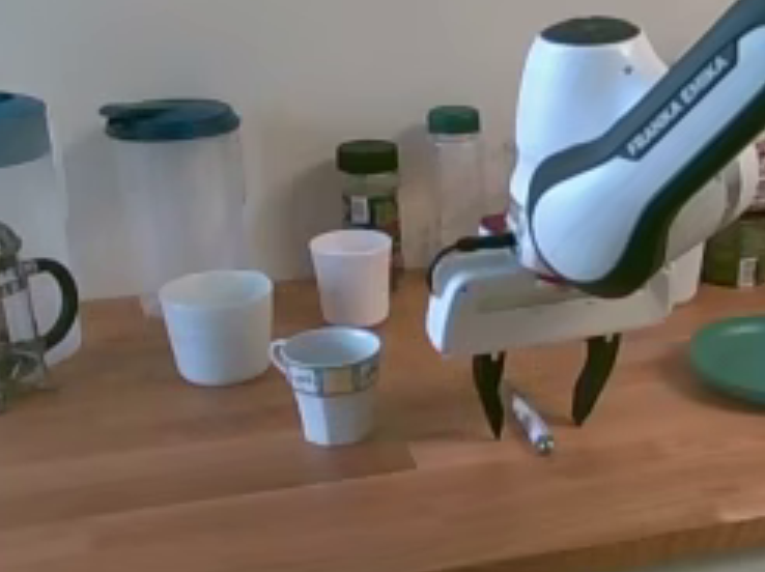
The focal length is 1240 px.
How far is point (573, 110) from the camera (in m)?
0.828
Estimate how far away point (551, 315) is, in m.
0.956
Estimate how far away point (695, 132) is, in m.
0.695
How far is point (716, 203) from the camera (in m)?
0.800
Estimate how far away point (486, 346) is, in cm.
95.1
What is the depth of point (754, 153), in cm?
82.9
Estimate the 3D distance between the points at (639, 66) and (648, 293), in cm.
21.5
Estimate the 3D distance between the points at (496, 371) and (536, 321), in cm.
5.6
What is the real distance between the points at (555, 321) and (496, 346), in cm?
5.0
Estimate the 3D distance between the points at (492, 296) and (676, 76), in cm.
28.1
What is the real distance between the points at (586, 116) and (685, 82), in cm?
15.2
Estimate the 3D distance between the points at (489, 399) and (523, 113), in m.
0.246
